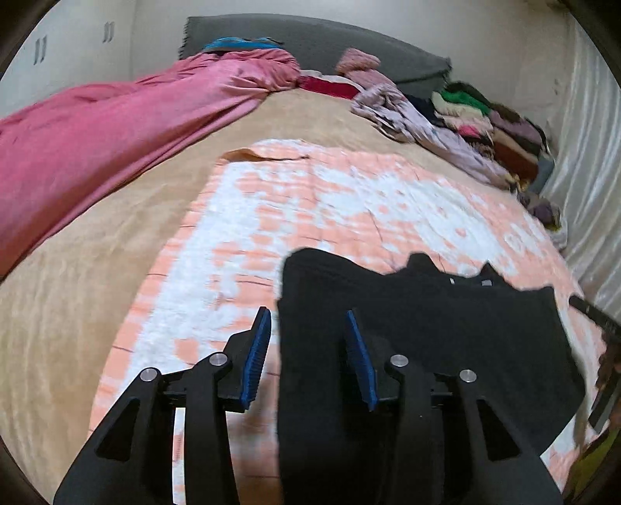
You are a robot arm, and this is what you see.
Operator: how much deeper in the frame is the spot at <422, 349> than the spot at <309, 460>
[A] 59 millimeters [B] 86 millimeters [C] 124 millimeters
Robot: A
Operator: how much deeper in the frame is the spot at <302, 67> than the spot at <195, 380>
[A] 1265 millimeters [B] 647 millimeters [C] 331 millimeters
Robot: A
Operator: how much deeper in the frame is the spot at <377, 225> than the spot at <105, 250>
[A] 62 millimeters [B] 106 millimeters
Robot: B
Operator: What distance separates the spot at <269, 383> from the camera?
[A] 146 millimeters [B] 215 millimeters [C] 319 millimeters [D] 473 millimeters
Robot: A
